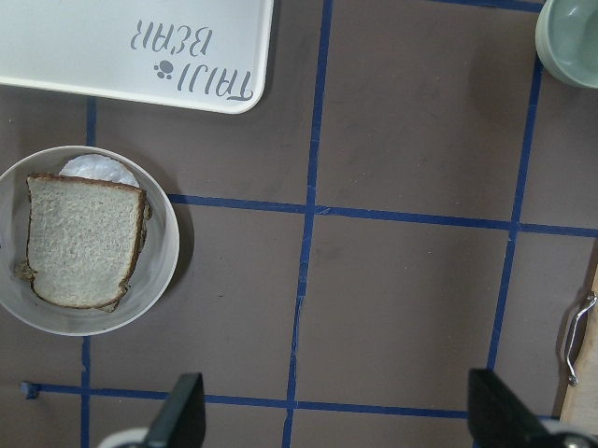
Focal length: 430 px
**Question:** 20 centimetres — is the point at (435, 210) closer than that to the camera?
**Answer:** No

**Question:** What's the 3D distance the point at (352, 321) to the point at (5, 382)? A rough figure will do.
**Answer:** 42 centimetres

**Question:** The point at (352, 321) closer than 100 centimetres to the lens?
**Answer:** Yes

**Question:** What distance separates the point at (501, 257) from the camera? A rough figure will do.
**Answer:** 51 centimetres

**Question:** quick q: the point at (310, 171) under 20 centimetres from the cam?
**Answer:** No

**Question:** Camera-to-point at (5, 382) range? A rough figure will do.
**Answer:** 51 centimetres

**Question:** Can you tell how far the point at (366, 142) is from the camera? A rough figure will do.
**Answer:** 49 centimetres

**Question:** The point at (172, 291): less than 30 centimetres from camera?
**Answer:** No

